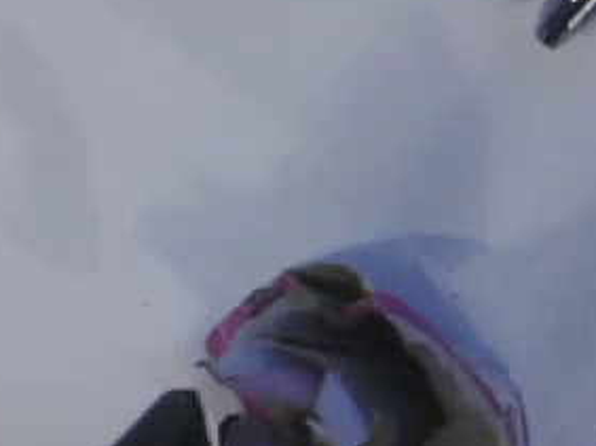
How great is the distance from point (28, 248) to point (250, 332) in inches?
1.29

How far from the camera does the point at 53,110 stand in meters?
0.139

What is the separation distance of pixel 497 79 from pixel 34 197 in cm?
6.3

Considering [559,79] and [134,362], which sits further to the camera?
[134,362]

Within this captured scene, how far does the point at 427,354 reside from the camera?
0.407 ft

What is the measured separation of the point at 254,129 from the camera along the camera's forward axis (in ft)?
0.449

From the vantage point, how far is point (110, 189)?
0.466 ft

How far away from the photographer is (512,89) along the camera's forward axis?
0.432 feet

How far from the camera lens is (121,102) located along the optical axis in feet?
0.451

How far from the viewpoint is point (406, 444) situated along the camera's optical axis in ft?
0.405

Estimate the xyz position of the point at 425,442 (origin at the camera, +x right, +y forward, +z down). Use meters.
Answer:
(0.015, 0.123, 0.026)

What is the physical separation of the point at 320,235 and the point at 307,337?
0.016 metres

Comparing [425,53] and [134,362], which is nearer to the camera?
[425,53]

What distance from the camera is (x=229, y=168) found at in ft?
0.457

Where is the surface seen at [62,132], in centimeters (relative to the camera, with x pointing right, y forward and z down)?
(-3.0, 14.0, -1.2)

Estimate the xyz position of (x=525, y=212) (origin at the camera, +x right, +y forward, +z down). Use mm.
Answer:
(31, 137, -1)

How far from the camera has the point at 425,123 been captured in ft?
0.441

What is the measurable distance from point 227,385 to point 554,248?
4.8 centimetres

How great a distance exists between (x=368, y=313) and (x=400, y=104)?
0.028 metres

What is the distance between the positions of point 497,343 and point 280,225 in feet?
0.115
